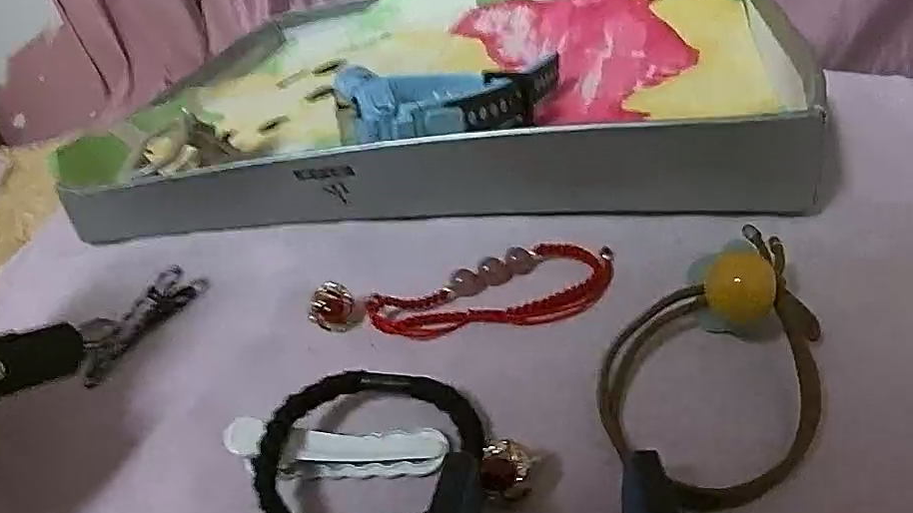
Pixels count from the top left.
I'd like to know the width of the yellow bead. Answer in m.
Approximately 0.018 m
